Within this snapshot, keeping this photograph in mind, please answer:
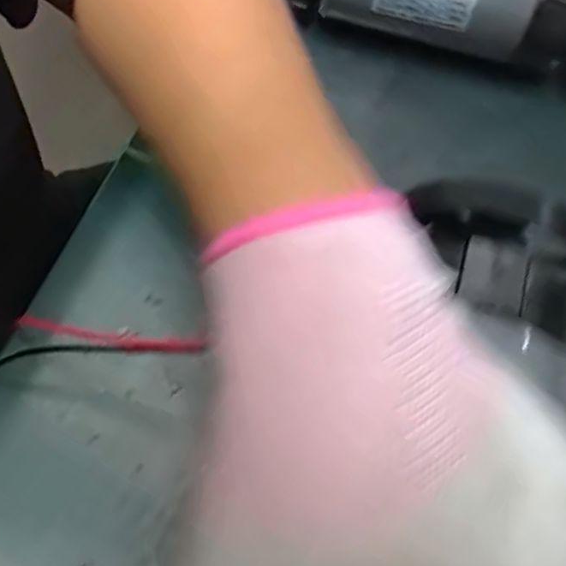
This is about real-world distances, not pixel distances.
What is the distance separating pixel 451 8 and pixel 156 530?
12.96 inches

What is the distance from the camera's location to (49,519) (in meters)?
0.307

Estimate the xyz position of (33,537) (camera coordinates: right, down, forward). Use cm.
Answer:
(-11.3, 11.2, 30.3)

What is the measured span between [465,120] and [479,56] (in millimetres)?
42

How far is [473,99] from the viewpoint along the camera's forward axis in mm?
426

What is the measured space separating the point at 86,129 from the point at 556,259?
393 mm

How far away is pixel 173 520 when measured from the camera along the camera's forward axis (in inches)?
12.20

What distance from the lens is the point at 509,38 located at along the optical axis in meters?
0.409

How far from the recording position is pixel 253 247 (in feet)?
0.505

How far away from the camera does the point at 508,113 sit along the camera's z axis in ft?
1.391

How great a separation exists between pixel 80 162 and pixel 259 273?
417 mm

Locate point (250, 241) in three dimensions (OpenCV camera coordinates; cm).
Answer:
(-0.8, -1.1, 15.4)

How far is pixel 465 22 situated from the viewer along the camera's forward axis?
0.384 metres

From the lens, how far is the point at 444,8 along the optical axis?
1.250 ft

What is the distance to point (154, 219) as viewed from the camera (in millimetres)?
344

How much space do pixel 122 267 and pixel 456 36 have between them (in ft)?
0.849

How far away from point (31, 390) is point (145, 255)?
89mm

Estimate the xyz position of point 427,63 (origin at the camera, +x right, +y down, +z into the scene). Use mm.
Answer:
(98, -150, 428)
